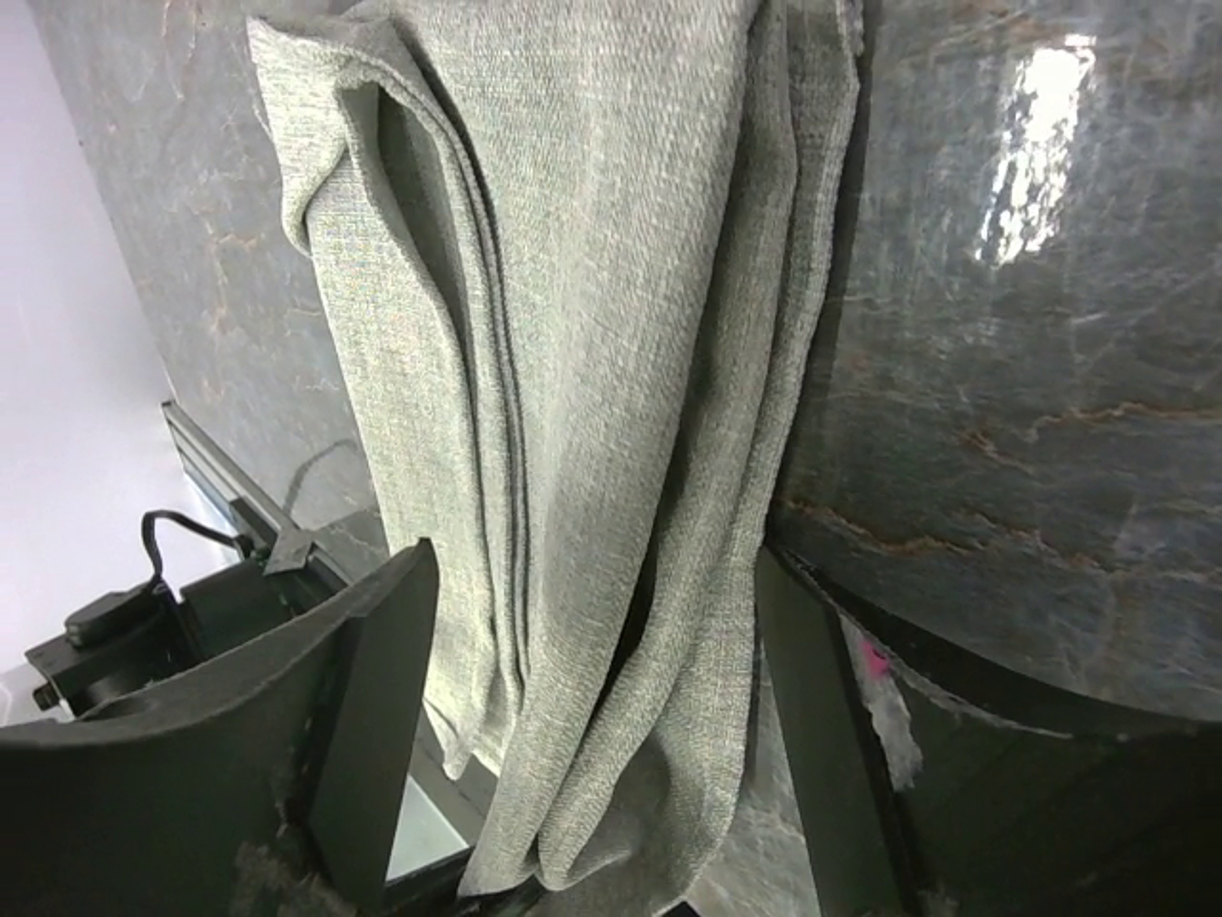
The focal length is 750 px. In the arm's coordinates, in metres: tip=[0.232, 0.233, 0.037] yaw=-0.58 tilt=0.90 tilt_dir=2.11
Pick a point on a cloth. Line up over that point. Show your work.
Cloth: at (558, 205)
Where the gripper would land: (597, 564)
Error right in the image: about -0.032 m
Error up in the image: about 0.063 m
Image right, in the arm's axes = (cos(yaw), sin(yaw)) = (cos(-0.58), sin(-0.58)) = (0.836, -0.548)
Image up, in the arm's axes = (-sin(yaw), cos(yaw)) = (0.548, 0.836)
Move = error right * image right + error up * image up = -0.032 * (0.836, -0.548) + 0.063 * (0.548, 0.836) = (0.008, 0.070) m
New position = tip + move = (0.232, 0.233) + (0.008, 0.070) = (0.240, 0.303) m
Distance to move = sqrt(0.008^2 + 0.070^2) = 0.070 m
Lined up before moving (within 0.02 m)? 0.070 >= 0.02, so no
